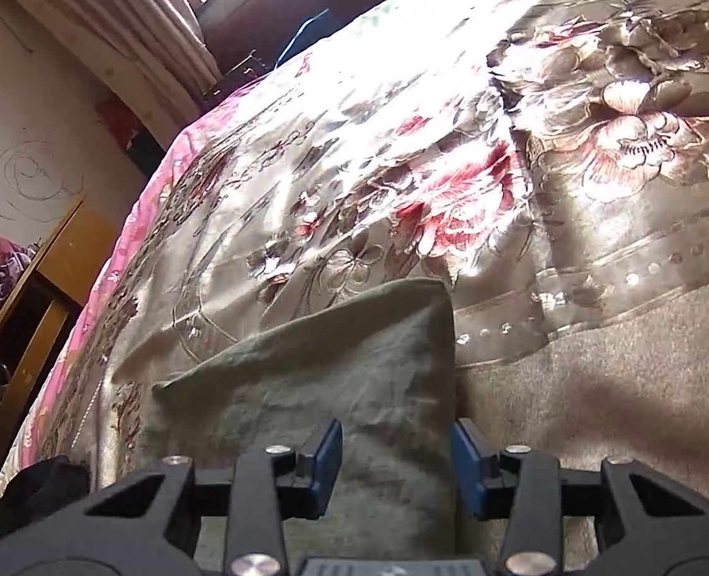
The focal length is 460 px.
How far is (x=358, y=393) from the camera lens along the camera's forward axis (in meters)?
0.172

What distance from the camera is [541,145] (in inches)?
10.05

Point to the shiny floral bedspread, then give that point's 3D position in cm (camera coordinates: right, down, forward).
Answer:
[650,146], at (15.2, -7.7, 20.3)

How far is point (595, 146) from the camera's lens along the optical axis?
22.9cm

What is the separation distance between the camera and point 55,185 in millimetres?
1866

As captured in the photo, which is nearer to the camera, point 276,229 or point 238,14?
point 276,229

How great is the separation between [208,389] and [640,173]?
238 mm

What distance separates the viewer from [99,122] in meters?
2.181

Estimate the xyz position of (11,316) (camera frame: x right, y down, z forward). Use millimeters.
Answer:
(-1046, 66, 1145)

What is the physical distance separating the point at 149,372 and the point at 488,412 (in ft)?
1.118

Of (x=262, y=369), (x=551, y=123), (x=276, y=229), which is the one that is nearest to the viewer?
(x=262, y=369)

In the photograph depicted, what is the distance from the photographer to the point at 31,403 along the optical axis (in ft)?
3.385

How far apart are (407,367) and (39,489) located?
41.3 centimetres

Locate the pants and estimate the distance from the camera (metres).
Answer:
(330, 379), 0.185 metres

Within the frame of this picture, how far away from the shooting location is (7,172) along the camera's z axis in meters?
1.635

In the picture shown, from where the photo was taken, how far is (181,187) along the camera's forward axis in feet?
2.880

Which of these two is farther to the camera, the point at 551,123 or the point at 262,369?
the point at 551,123

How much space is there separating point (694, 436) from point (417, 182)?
242mm

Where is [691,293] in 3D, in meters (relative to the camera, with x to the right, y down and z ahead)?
(0.126, 0.000, 0.144)
